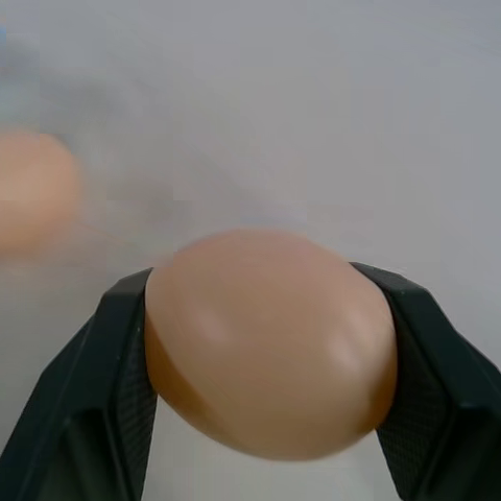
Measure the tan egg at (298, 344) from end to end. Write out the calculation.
True size ≈ 4.3 cm
Edges: (146, 344), (395, 344)
Apparent size = 395 − 146 = 249 px
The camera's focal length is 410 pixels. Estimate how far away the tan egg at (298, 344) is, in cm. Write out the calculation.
Distance from the camera = focal length × true size / apparent size = 410 × 4.3 / 249 = 7.1 cm
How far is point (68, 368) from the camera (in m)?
0.064
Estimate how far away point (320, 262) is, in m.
0.076
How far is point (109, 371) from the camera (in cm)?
6.0
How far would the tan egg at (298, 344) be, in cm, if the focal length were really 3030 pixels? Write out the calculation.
Distance from the camera = focal length × true size / apparent size = 3030 × 4.3 / 249 = 52.3 cm
